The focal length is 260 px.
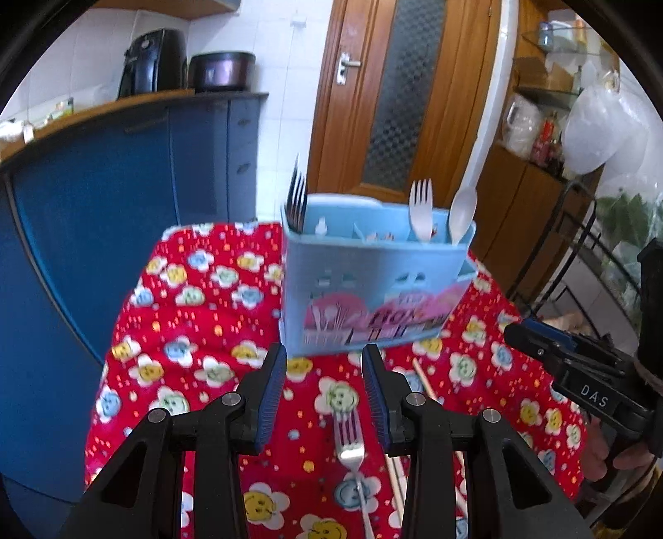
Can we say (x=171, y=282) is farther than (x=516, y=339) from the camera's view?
Yes

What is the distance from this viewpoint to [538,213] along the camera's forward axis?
26.43 inches

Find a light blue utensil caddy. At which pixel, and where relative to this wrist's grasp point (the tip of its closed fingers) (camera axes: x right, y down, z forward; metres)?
(373, 285), offset (0.035, -0.034, 0.059)

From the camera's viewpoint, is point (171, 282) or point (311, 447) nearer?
point (311, 447)

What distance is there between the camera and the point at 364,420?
0.200 metres

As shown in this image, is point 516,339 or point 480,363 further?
point 480,363

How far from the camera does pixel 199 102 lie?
0.568 m

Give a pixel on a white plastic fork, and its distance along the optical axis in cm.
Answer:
[421, 207], 22.5 cm

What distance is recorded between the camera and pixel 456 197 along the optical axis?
0.227m

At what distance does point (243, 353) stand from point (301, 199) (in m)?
0.164

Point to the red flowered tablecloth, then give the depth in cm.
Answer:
[186, 324], 25.4 cm

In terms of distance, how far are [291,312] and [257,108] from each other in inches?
50.48

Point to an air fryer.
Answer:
(153, 62)

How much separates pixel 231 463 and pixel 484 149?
5.064 ft

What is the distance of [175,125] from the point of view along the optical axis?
0.510 meters

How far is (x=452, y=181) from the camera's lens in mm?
1251

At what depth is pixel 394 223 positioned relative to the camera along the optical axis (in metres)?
0.233

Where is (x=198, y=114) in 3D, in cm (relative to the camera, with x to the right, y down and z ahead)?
(-39.9, -52.9, 59.6)

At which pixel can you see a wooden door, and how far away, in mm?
[397, 95], 1003 mm

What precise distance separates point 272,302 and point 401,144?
1253mm

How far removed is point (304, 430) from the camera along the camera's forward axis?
18.9 cm

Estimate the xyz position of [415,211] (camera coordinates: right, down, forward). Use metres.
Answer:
(0.085, -0.069, 0.226)

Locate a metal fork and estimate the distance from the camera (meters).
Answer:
(352,447), 0.183 meters
